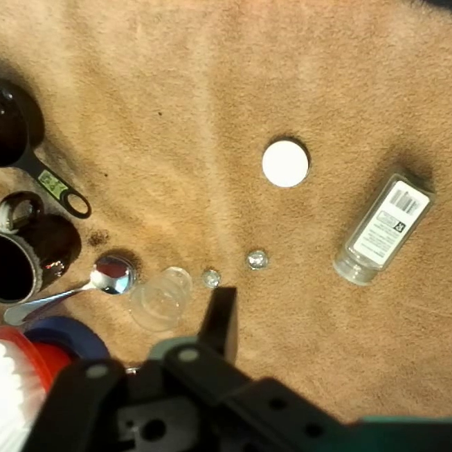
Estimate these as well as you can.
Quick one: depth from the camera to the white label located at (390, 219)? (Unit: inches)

16.6

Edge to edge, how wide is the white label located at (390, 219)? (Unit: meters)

0.031

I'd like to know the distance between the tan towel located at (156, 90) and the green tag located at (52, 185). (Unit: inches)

5.3

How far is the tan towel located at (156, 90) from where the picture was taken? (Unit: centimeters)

46.9

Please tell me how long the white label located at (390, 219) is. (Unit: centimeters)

7.1

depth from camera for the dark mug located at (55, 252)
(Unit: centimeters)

50.0

